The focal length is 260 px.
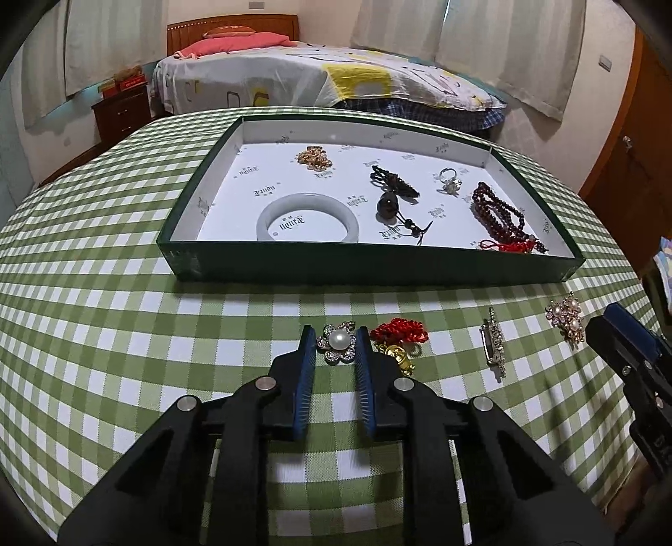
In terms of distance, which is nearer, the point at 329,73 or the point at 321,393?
the point at 321,393

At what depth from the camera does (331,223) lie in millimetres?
186

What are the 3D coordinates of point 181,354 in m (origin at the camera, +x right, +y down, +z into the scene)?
(-0.082, 0.044, 0.113)

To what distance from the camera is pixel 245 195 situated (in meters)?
0.199

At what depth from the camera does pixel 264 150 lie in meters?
0.256

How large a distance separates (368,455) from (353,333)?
0.064m

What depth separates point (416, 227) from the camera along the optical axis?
19.0 cm

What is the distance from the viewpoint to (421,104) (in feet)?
2.184

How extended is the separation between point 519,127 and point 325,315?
181.4 cm

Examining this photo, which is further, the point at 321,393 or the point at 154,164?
the point at 154,164

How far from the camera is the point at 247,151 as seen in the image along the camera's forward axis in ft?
0.826

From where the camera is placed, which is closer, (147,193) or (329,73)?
(147,193)

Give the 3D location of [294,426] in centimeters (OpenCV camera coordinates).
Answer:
(-1.2, 4.4, 6.4)

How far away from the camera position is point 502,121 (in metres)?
1.216

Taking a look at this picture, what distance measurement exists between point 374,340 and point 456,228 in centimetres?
13.1

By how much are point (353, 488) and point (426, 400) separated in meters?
0.061

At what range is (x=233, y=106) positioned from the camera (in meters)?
0.677

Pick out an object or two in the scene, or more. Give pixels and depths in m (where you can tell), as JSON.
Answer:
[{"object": "white bangle", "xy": [308, 216]}, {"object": "pearl flower brooch", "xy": [337, 345], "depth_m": 0.125}, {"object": "silver bar brooch", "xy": [492, 345], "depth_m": 0.132}, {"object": "green tray", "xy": [378, 269], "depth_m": 0.142}, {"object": "pearl cluster brooch", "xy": [566, 318]}]
